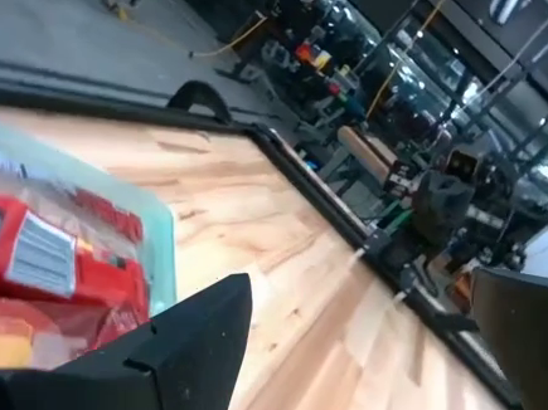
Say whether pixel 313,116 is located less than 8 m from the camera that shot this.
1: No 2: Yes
2: Yes
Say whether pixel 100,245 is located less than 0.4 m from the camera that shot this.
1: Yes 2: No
1: Yes
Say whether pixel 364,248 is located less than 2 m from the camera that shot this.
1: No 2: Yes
2: Yes
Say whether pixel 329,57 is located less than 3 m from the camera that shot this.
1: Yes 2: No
2: No
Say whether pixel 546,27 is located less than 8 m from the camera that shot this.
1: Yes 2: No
1: Yes
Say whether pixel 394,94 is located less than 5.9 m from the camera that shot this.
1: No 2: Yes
2: Yes
